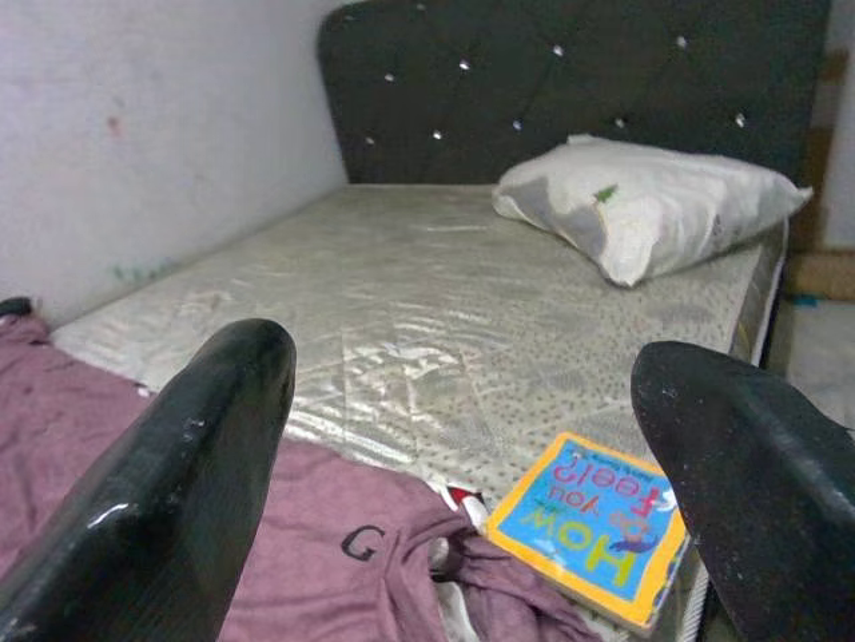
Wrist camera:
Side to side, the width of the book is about 16.3 cm.
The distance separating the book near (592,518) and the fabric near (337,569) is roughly 24.7 cm.
